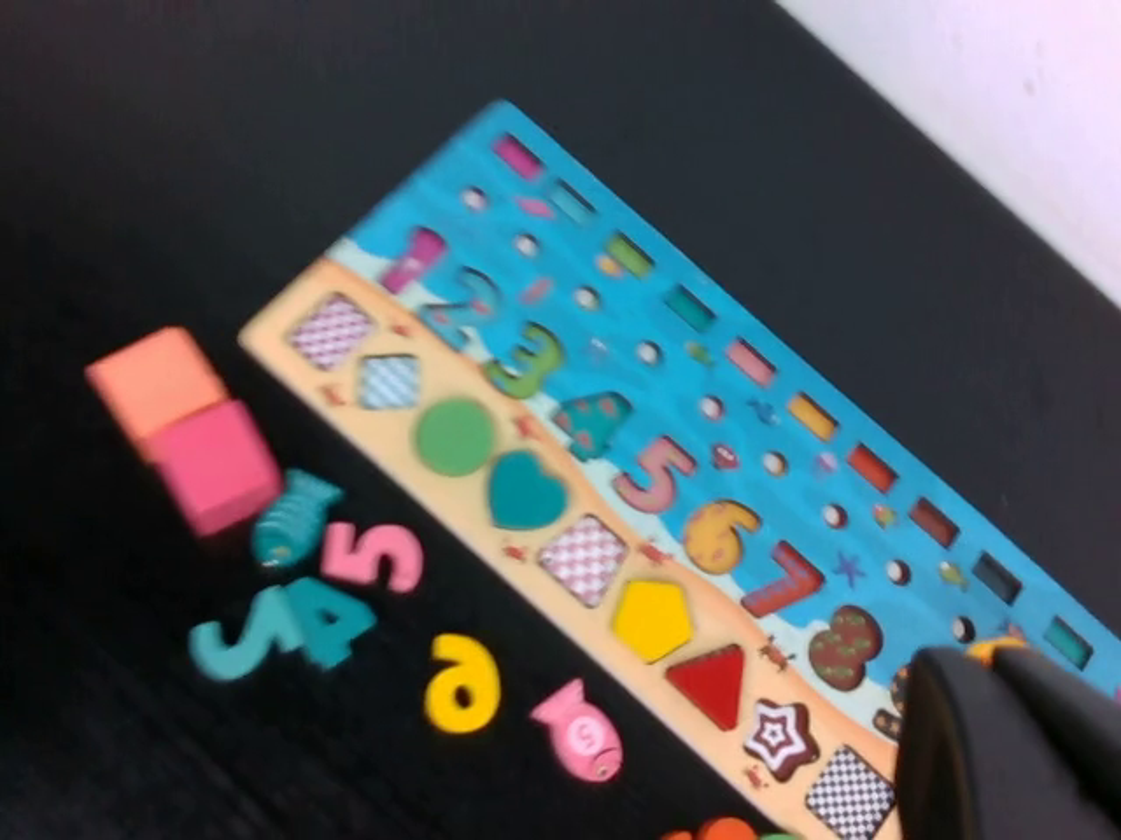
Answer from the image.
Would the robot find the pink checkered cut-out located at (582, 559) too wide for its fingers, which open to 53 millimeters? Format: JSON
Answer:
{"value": false}
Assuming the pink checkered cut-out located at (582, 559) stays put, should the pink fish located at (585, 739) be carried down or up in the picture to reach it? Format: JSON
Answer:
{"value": "up"}
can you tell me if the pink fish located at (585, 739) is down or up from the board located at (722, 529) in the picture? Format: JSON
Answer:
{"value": "down"}
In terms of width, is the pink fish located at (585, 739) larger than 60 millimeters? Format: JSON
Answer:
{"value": false}
